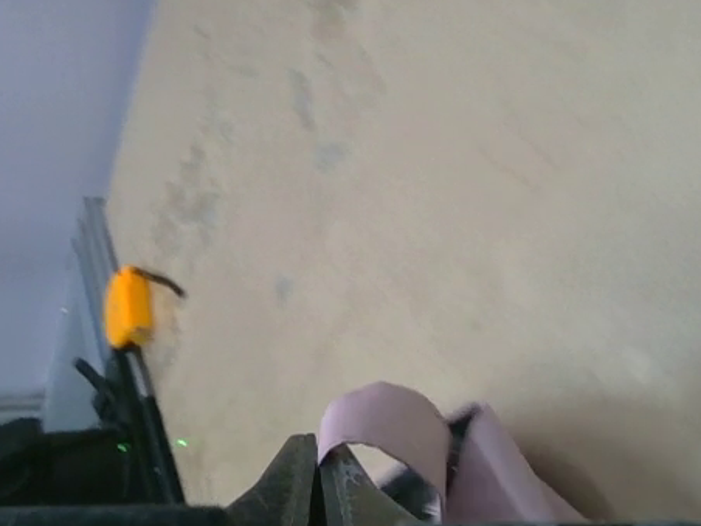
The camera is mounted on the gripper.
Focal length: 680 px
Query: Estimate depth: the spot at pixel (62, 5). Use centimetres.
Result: 55.0 cm
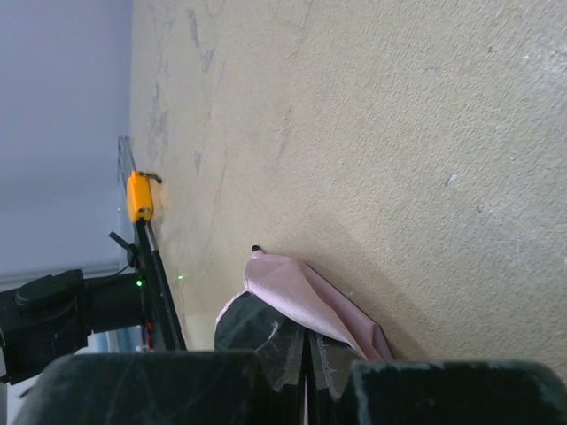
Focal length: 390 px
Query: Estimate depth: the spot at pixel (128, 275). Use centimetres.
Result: 45.9 cm
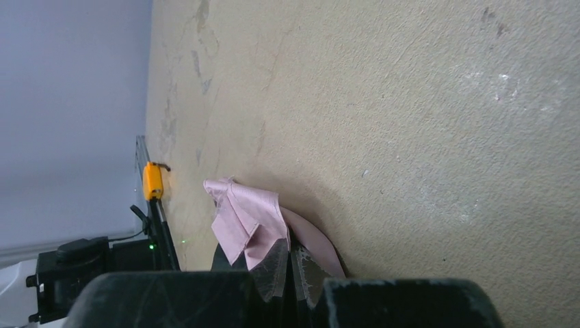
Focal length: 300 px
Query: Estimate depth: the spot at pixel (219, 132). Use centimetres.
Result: 25.1 cm
